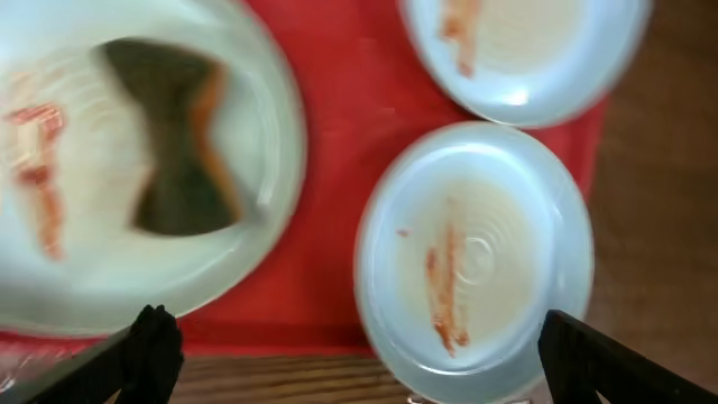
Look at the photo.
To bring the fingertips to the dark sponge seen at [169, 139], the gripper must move 85 millimetres to the left, 26 millimetres up and 89 millimetres forward.
